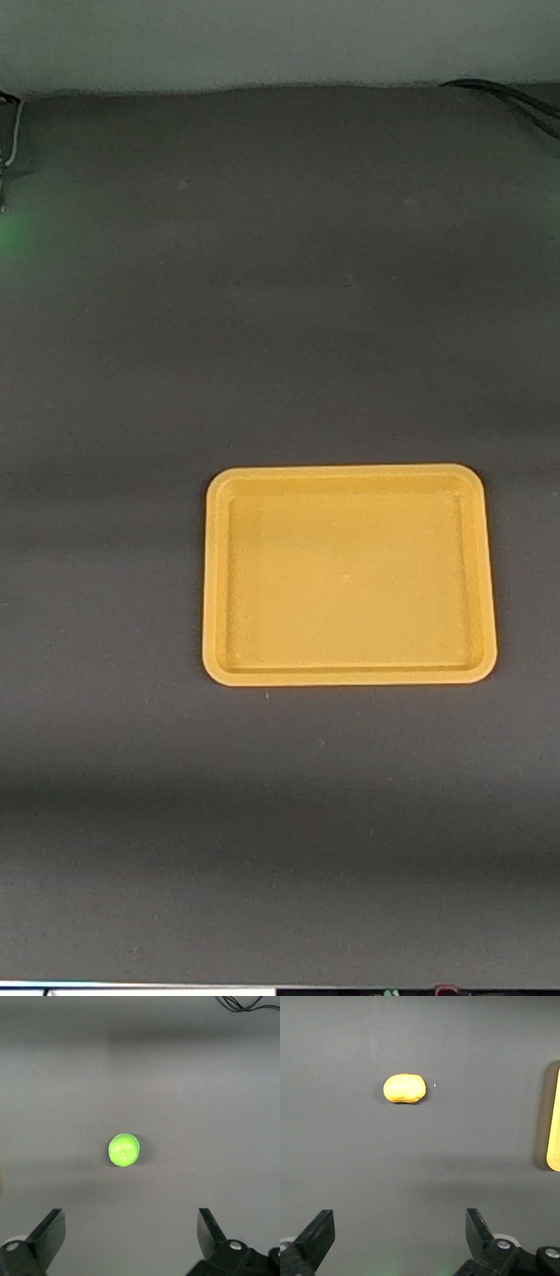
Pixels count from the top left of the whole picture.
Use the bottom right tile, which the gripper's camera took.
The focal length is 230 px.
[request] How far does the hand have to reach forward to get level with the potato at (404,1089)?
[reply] Around 33.5 centimeters
